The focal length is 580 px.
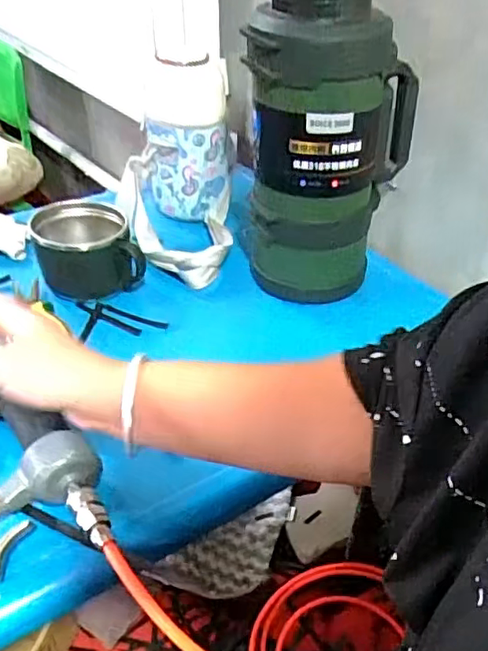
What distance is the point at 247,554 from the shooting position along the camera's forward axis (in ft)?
3.207

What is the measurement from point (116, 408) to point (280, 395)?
108 millimetres

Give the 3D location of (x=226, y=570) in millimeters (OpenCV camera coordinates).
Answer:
(-29, 419, 948)

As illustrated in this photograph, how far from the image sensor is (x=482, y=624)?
19.4cm

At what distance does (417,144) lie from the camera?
717mm

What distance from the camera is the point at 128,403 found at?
384 millimetres

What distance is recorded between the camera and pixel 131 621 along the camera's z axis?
2.904ft

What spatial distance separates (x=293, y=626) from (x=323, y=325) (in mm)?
507

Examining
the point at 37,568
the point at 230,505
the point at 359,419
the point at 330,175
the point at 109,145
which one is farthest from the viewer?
the point at 109,145

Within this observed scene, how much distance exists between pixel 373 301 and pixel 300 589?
50.9 cm

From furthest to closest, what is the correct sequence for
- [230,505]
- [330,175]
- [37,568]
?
[330,175] > [230,505] > [37,568]

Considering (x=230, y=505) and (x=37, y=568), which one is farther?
(x=230, y=505)

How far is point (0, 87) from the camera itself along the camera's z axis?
5.995 feet

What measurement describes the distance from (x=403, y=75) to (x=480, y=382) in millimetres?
523

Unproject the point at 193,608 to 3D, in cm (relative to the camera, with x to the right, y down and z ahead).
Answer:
(-8.2, 46.3, 90.7)

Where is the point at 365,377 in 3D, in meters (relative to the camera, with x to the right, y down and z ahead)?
(0.082, 0.036, 0.379)

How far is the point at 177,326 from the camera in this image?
27.75 inches

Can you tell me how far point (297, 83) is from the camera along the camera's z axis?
595 mm

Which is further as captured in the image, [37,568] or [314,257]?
[314,257]

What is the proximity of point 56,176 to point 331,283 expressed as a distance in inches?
61.36

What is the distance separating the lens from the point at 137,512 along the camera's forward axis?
476mm

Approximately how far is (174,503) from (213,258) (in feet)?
1.227

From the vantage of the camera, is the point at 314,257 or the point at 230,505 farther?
the point at 314,257
